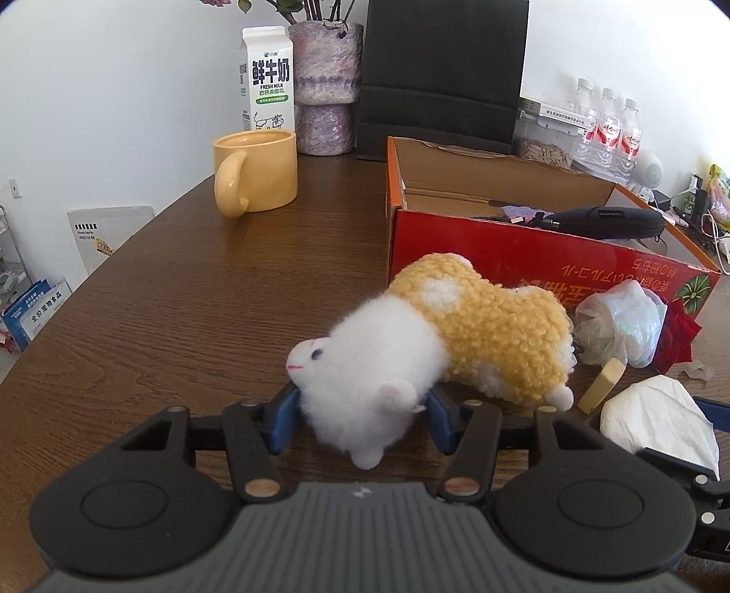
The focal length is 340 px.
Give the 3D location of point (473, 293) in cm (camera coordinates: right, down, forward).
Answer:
(5.0, -0.5, 14.8)

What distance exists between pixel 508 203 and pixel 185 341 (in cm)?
39.2

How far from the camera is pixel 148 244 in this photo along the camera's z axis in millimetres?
291

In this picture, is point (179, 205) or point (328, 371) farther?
point (179, 205)

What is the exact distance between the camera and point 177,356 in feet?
0.61

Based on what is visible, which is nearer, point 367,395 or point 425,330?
point 367,395

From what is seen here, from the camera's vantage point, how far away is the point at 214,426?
0.09m

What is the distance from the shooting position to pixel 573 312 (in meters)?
0.22

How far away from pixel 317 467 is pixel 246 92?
1.680 ft

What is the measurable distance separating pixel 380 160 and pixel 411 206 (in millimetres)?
205

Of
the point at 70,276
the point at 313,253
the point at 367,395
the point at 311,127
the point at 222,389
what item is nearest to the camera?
the point at 367,395

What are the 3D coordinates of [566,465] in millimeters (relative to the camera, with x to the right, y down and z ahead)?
(46, 36, 60)

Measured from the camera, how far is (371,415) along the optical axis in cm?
12.0

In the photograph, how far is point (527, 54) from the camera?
45.2 centimetres

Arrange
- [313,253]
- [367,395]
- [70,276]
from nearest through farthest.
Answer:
[367,395] < [313,253] < [70,276]

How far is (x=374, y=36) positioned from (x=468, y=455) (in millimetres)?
559

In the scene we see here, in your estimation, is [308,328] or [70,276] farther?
[70,276]

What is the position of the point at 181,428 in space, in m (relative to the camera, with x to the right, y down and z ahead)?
(-0.050, 0.034, 0.080)

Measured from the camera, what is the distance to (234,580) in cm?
3.5

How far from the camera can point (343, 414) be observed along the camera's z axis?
0.12 m

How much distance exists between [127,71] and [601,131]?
3.448ft

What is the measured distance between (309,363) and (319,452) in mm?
47

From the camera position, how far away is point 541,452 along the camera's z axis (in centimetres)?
6.9
